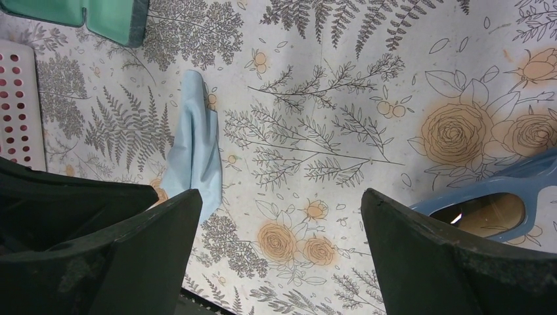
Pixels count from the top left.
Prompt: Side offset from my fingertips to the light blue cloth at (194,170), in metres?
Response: Left: 0.082 m.

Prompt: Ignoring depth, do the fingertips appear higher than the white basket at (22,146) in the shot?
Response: No.

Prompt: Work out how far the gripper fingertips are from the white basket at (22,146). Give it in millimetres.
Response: 415 mm.

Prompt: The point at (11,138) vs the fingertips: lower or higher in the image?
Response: Higher.

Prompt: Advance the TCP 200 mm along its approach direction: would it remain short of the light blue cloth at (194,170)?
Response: No.

